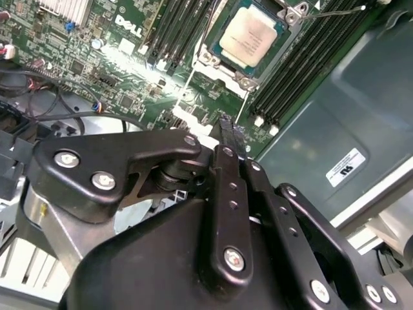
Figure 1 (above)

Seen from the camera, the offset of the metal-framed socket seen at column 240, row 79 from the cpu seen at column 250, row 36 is 0.6 cm left, 3.2 cm down and 2.6 cm forward.
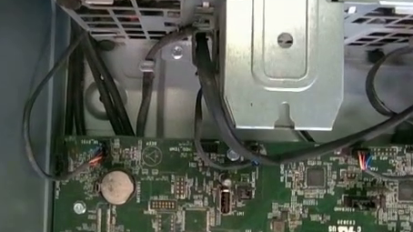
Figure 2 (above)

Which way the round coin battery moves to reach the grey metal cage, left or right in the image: right.
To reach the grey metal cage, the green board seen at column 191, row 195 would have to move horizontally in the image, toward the right.
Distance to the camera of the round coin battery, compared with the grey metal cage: farther.
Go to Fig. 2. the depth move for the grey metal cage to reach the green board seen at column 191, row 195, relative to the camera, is farther
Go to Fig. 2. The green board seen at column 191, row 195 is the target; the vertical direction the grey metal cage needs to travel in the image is down.
